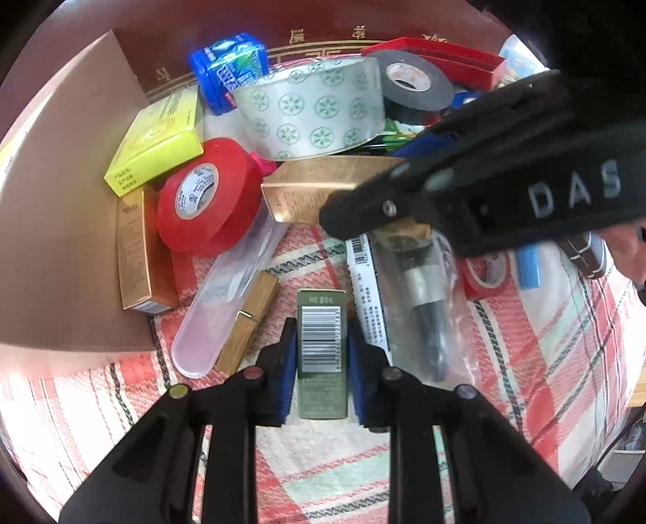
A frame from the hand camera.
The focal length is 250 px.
the small olive-green barcoded box at (322,354) depth estimate: 10.8cm
the point at (171,202) range from camera: 12.7cm
the small olive-green barcoded box at (322,354) ↔ the point at (196,287) distance: 8.4cm
range offset the point at (196,287) behind the point at (315,88): 3.5cm
point-to-point distance the point at (315,88)–the point at (372,294): 10.3cm
farthest of the point at (479,387) and the point at (208,192): The point at (208,192)
foreground pick, the point at (372,294) vs the point at (458,86): The point at (372,294)
